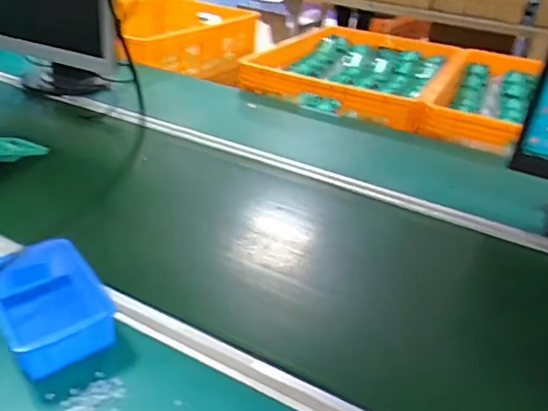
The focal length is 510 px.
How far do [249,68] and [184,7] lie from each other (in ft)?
2.934

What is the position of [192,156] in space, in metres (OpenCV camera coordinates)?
(-0.169, -0.102, 1.038)

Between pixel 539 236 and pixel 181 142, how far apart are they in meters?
0.673

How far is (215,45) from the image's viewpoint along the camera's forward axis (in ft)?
5.613

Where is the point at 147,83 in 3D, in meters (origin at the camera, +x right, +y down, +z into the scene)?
(-0.369, -0.354, 1.461)

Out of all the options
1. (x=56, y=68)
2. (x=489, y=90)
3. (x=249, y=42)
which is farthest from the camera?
(x=249, y=42)

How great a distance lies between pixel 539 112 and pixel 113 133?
2.555 ft

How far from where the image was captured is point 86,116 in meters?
1.072

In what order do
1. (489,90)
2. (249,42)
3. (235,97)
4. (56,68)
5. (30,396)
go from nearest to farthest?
(30,396) < (56,68) < (235,97) < (489,90) < (249,42)

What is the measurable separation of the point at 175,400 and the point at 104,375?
0.081m

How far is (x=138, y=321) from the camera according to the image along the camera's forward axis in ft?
1.816

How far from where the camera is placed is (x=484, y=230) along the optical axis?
0.881m

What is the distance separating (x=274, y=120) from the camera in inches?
48.47

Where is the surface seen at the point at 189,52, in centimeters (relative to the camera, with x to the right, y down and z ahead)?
(-27.7, -49.7, 164.4)

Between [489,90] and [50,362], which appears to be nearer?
[50,362]

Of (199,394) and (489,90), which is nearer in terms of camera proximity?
(199,394)

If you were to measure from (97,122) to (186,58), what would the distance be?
670 millimetres

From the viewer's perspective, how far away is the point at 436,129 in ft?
3.654

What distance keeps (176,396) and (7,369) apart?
0.557 feet

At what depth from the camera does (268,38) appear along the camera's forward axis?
2.267 metres

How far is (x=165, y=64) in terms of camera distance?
160.0 centimetres

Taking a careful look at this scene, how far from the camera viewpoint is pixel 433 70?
5.129 ft

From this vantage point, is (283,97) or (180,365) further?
(283,97)
